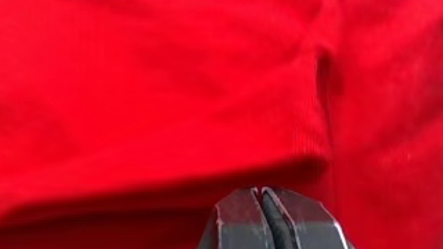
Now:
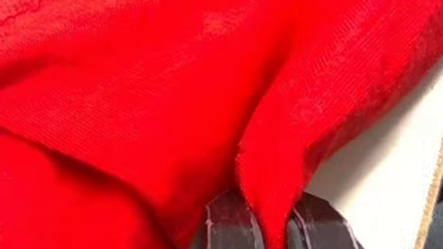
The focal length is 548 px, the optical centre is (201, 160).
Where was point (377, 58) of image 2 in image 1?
moved
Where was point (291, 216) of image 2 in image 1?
on the gripper
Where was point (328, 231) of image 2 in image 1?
on the gripper
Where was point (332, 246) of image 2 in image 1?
on the gripper
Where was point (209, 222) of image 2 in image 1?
on the gripper
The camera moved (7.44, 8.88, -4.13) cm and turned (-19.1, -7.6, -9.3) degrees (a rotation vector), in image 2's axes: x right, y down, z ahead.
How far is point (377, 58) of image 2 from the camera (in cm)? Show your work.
In image 1: it moved, so can't triangulate
Depth ≈ 8.9 cm
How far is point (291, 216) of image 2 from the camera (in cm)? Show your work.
In image 1: it moves with the camera, so can't triangulate
Depth ≈ 7.7 cm
